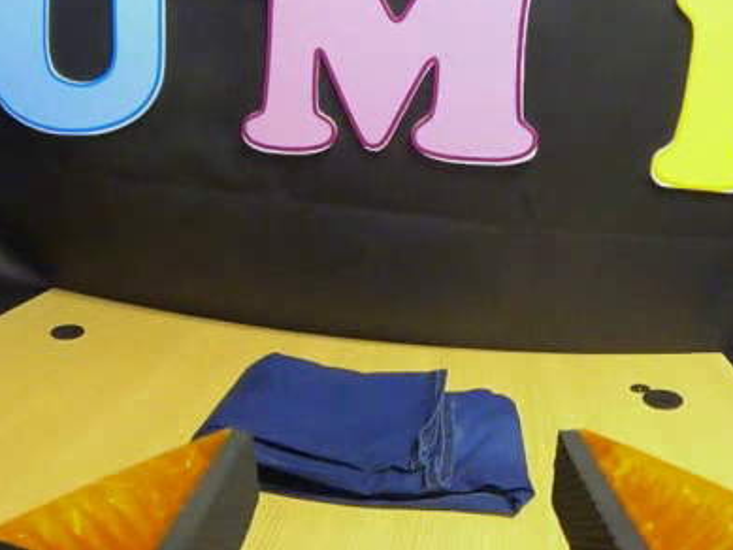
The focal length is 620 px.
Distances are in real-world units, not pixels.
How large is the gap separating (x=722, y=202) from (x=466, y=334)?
1.323 ft

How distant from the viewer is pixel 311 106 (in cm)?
69.9

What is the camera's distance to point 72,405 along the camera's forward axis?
0.640m

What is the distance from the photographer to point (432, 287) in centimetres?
79.0

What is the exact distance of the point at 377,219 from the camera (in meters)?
0.755

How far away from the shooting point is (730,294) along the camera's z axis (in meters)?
0.751

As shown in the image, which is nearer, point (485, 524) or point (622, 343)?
point (485, 524)

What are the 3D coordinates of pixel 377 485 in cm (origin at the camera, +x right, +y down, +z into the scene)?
(0.9, 22.7, 54.1)

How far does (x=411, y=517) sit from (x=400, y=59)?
56.2 centimetres

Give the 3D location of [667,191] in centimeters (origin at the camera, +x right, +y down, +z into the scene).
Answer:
(38.7, -11.0, 69.9)

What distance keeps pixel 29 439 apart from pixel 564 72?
2.554ft

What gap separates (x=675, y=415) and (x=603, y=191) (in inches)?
13.25

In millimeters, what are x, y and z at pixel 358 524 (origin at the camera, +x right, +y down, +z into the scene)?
(-9, 262, 513)

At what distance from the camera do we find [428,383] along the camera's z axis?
0.705m

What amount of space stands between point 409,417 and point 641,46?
56.4cm

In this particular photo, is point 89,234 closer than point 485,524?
No

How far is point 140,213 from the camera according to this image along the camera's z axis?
793 millimetres

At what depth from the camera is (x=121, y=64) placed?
691 millimetres

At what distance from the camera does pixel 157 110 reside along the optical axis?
28.45 inches

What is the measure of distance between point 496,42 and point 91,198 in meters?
0.598

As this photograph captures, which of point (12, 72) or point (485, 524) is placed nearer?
point (485, 524)
